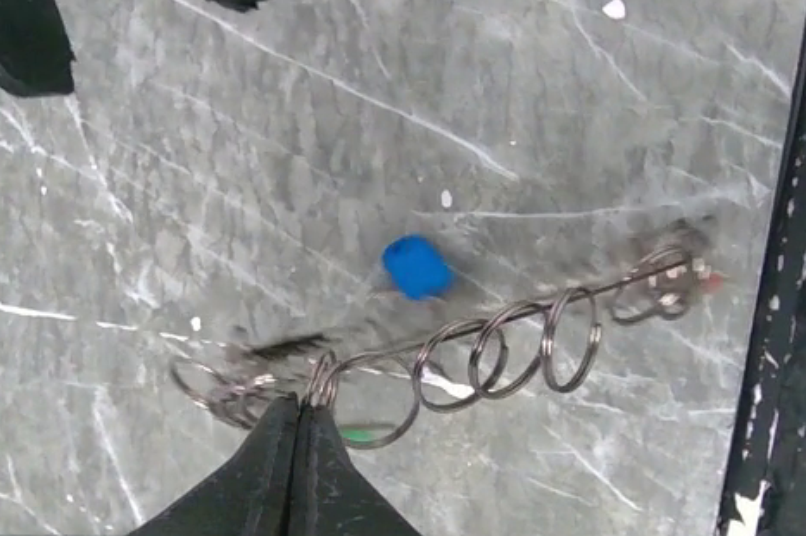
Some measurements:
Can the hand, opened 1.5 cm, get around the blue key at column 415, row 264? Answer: no
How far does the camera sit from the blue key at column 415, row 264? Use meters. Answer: approximately 0.342 m
